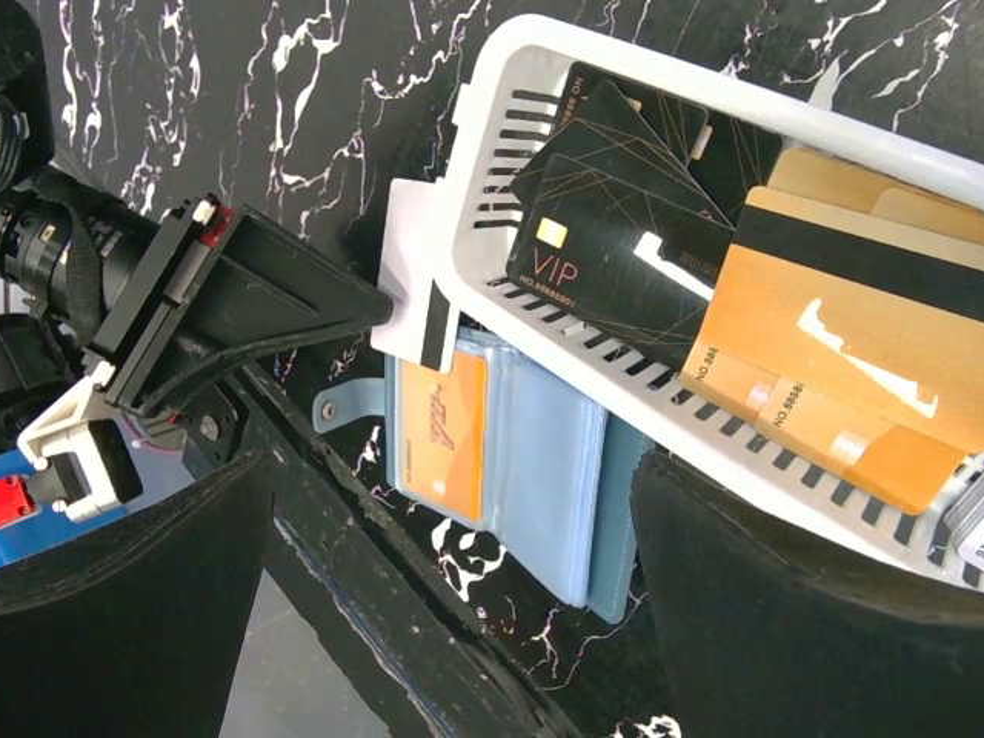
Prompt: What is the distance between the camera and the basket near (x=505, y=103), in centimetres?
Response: Roughly 24.1 cm from the viewpoint.

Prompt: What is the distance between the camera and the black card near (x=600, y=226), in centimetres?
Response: Roughly 24.2 cm from the viewpoint.

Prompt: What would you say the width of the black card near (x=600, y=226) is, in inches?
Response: Around 2.0 in, I'd say.

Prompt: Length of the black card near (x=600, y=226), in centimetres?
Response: close to 7.4 cm

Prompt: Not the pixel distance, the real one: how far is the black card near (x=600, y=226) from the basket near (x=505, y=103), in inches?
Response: Roughly 2.2 in.

